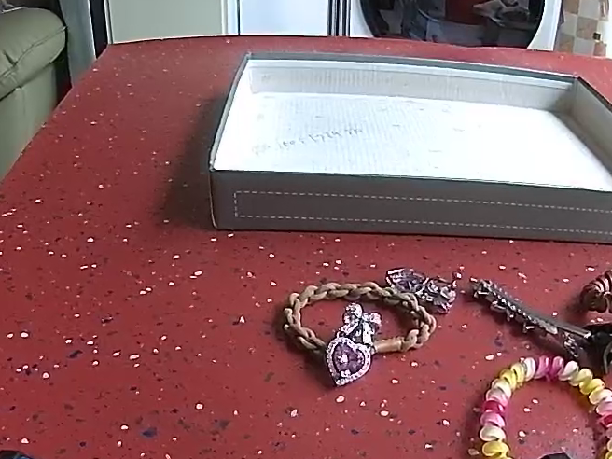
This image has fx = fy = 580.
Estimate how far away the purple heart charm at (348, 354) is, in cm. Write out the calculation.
Physical size ≈ 3.3 cm
Opposite edges: (334, 384), (370, 312)
Size in pixels = √((370 - 334)² + (384 - 312)²) = 80 px
Depth = focal length × physical size / size in pixels = 580 × 3.3 / 80 = 23.9 cm
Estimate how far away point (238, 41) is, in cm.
59.7
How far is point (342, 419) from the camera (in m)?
0.21
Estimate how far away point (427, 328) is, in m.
0.24
